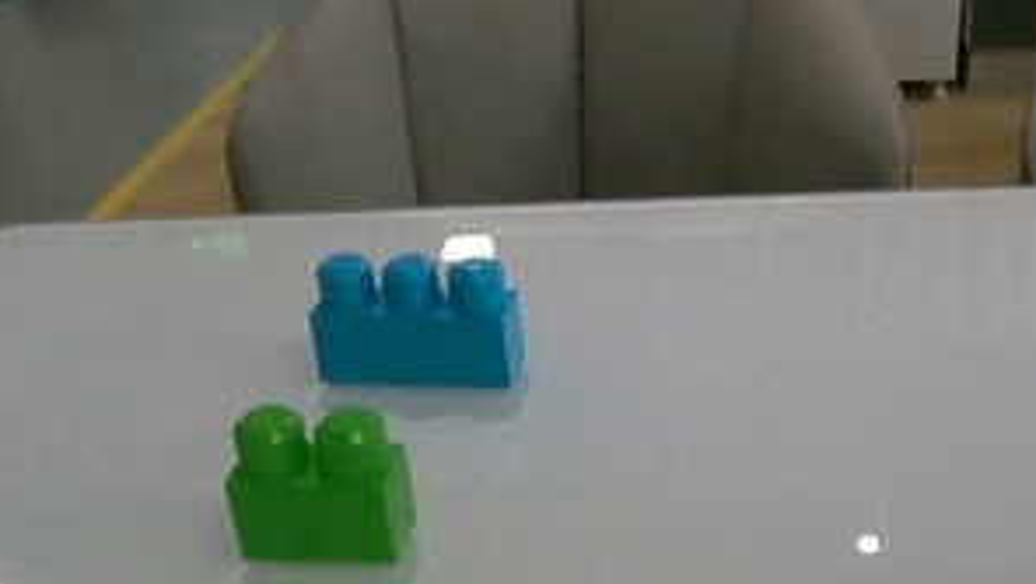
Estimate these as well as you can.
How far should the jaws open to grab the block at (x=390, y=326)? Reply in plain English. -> I'd put it at 61 mm.
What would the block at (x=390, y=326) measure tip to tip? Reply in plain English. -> Around 100 mm long.
